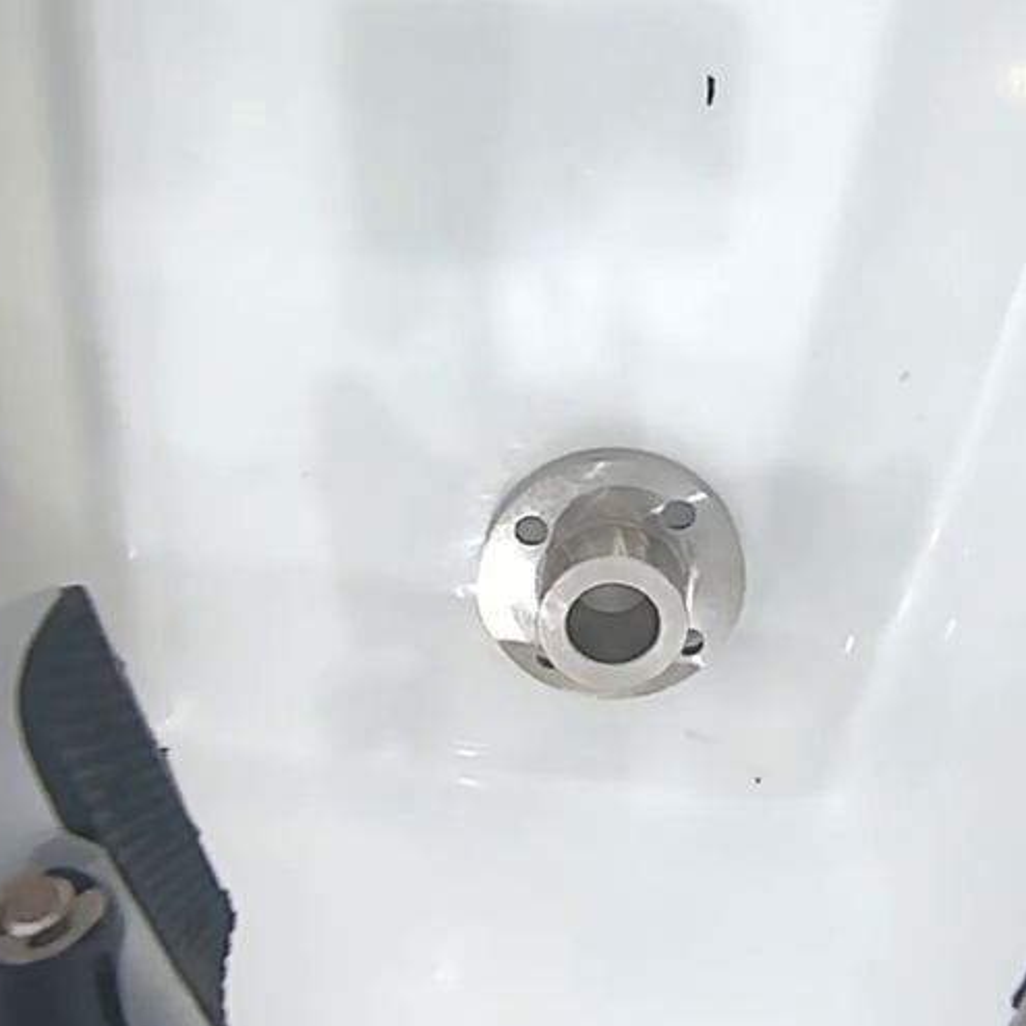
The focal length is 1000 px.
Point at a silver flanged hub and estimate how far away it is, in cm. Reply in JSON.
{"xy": [606, 579], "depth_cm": 18.9}
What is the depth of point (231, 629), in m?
0.222
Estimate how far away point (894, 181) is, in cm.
17.7
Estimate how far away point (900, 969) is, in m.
0.213
